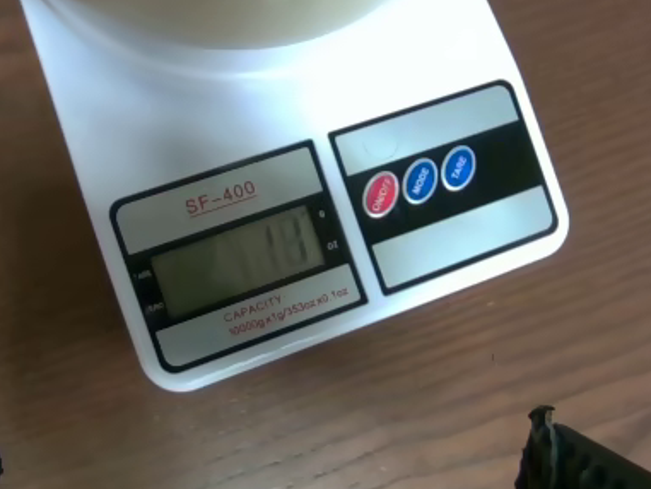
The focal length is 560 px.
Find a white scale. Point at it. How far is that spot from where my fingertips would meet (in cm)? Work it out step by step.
Where the fingertips would meet: at (256, 455), depth ≈ 9.5 cm
White scale: at (316, 175), depth ≈ 17.5 cm
Forward = object depth - fingertip depth = 17.5 - 9.5 = 8.0 cm
Right of the fingertips ≈ 1.8 cm
Down from the fingertips ≈ -6.0 cm
Distance = √(forward² + right² + down²) = √(8.0² + 1.8² + (-6.0)²) = 10.2 cm
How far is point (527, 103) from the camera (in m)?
0.18
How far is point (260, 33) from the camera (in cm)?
15.7
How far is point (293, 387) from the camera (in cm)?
18.4
